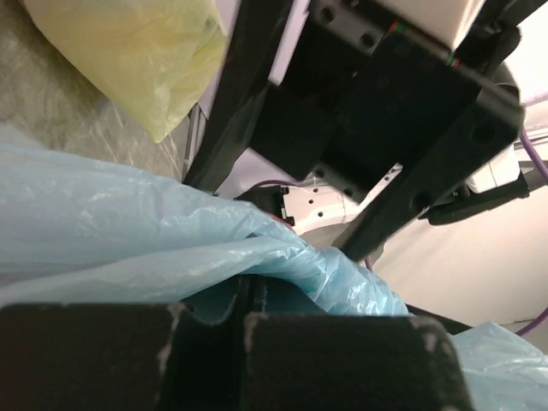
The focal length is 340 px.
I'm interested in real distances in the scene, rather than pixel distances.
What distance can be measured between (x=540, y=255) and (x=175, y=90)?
180.2 cm

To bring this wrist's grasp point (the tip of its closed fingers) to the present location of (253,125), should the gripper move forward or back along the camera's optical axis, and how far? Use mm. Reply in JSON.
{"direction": "forward", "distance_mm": 31}

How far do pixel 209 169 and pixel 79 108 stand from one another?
25.3 centimetres

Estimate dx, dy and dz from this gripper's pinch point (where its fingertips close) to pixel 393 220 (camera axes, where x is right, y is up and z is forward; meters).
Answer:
(0.057, 0.012, -0.009)

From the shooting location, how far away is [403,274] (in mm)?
1522

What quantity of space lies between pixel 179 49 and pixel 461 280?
1708 millimetres

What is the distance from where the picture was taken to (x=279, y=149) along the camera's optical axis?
188 millimetres

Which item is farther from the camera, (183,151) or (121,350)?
(183,151)

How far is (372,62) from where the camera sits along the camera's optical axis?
0.137 m

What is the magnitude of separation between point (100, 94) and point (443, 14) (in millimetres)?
356

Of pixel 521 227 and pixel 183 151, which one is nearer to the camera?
pixel 183 151

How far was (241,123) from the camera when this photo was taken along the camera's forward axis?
0.521 ft

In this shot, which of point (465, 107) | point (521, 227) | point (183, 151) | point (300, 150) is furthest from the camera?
point (521, 227)

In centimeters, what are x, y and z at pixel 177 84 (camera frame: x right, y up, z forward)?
(-8.9, 11.6, 31.4)

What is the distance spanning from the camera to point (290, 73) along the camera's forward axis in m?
0.168

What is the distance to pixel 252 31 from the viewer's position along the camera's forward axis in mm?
134

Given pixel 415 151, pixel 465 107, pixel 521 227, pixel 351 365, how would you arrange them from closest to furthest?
pixel 351 365 → pixel 465 107 → pixel 415 151 → pixel 521 227

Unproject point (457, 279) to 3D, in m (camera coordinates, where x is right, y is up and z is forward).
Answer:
(0.879, -0.342, 1.580)

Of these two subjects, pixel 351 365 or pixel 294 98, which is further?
pixel 294 98

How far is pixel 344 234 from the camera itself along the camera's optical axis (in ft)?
0.505

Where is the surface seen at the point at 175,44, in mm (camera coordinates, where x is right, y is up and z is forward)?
(-79, 134, 271)

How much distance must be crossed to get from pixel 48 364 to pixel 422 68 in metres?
0.144

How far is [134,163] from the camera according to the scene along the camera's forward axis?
1.318 feet

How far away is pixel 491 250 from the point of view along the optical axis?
146.5cm

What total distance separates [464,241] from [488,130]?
1497mm

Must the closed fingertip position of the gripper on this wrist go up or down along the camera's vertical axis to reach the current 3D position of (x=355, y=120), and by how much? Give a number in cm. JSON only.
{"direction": "up", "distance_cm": 5.9}

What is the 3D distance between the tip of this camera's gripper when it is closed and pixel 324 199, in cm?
32.8
